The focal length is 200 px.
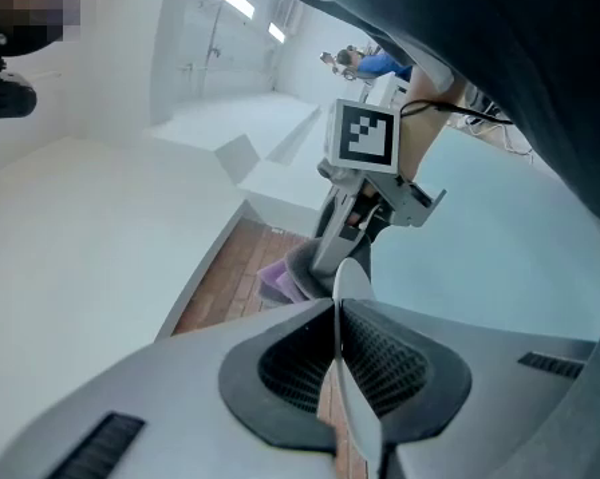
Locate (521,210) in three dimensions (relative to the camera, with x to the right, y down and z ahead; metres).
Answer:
(0.395, -0.032, 0.234)

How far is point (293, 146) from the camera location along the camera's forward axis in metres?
2.35

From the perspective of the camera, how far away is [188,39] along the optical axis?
5.506 feet

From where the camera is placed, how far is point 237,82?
328.7 cm

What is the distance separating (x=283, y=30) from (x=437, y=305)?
5.90 meters

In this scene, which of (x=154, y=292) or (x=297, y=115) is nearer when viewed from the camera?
(x=154, y=292)

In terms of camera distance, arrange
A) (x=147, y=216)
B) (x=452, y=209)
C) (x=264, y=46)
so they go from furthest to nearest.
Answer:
(x=264, y=46)
(x=147, y=216)
(x=452, y=209)

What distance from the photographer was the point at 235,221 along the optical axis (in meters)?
1.02

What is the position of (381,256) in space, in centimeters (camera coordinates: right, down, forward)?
(33.0, 7.7, 79.7)

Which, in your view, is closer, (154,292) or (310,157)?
(154,292)

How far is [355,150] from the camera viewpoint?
16.0cm

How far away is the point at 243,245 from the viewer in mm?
1029

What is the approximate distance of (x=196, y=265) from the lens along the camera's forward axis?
0.73 meters

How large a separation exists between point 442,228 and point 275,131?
2009 millimetres

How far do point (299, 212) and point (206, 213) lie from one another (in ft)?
1.52

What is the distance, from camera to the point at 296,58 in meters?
3.76

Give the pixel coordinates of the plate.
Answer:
(351, 278)

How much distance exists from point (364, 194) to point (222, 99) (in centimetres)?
362.8
